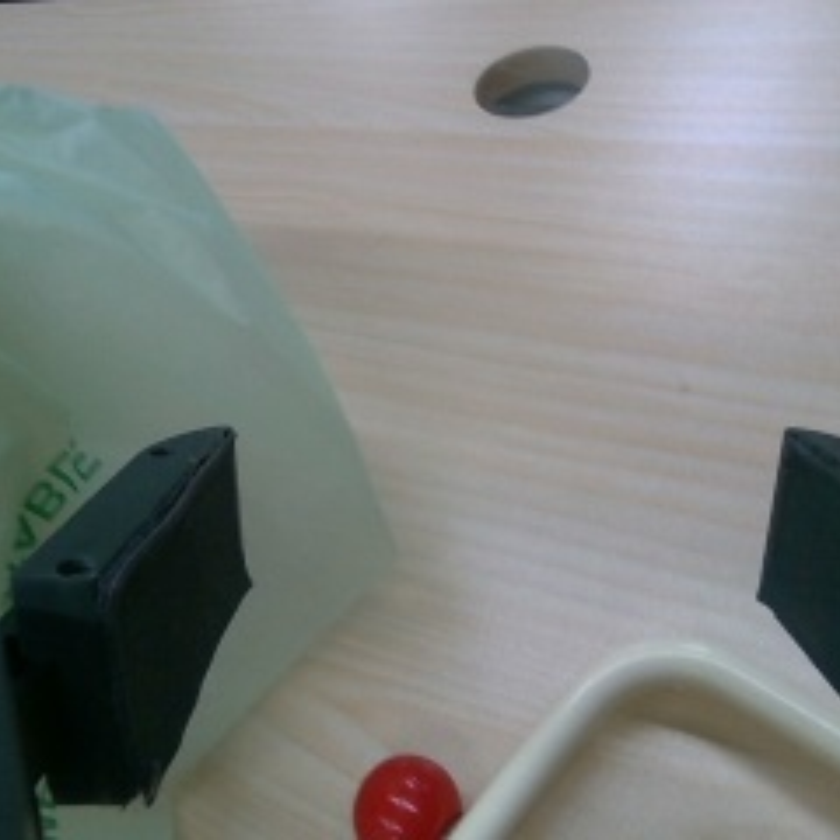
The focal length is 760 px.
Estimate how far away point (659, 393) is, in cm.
23.1
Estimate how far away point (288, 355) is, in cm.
16.6
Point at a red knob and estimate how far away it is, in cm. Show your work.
Location: (421, 789)
Edge pixels: (358, 798), (460, 798)
Size in pixels = 460 − 358 = 102 px
Actual size ≈ 2.3 cm
Depth = focal length × actual size / size in pixels = 760 × 2.3 / 102 = 17.1 cm
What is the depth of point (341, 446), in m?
0.178
